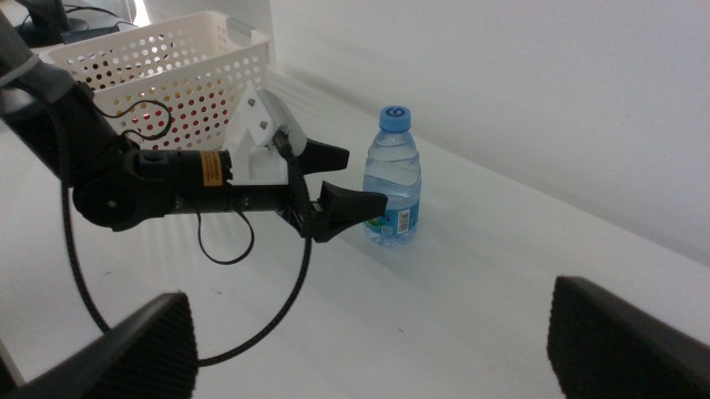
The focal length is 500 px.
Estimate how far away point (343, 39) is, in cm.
88.9
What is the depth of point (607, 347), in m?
0.094
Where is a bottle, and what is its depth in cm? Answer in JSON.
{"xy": [393, 170], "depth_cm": 52.1}
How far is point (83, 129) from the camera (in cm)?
35.7
